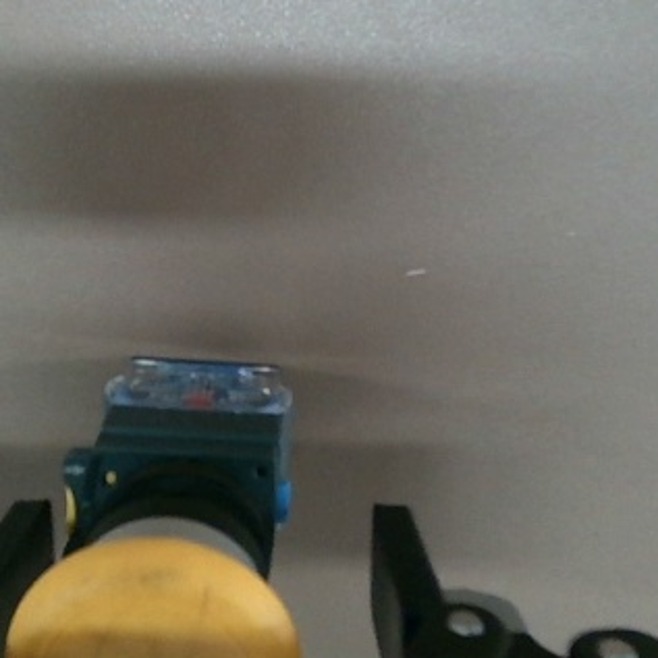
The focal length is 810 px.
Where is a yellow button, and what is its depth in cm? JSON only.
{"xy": [158, 654], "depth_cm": 9.9}
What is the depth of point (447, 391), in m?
0.175
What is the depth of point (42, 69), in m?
0.159
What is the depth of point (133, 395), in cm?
15.3
